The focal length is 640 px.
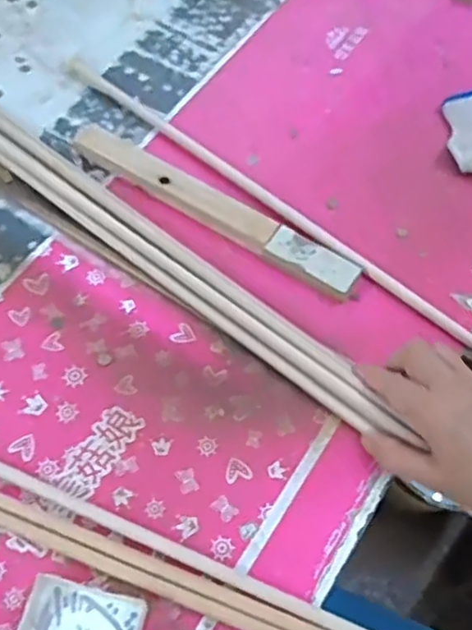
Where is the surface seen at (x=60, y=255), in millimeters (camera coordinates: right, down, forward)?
(-153, -50, 568)

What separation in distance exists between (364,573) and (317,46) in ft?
2.62

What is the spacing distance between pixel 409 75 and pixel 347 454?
43.0 cm

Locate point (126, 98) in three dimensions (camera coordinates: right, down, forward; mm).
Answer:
(-106, -208, 655)

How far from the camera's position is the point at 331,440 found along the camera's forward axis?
48.2 cm

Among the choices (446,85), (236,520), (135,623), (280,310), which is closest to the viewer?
(135,623)

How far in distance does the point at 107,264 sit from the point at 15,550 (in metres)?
0.25

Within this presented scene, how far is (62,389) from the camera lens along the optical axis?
502mm

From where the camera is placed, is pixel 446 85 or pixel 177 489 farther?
pixel 446 85

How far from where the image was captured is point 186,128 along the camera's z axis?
25.86 inches

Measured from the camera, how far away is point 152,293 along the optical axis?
55.0cm

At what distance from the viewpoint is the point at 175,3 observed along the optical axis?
75.0 centimetres

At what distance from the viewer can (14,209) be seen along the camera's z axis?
1.946 feet

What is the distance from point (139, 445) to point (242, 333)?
0.12 meters

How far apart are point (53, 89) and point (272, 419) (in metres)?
0.41

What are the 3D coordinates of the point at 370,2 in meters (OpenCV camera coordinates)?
(0.149, -0.341, 0.757)

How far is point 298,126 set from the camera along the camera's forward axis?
2.148 feet

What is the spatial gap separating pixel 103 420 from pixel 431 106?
0.46m

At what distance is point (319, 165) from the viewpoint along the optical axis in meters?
0.63

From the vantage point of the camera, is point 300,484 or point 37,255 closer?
point 300,484

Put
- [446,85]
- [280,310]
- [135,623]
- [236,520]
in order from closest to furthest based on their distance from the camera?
[135,623]
[236,520]
[280,310]
[446,85]

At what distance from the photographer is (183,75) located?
693 mm

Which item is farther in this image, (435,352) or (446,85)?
(446,85)
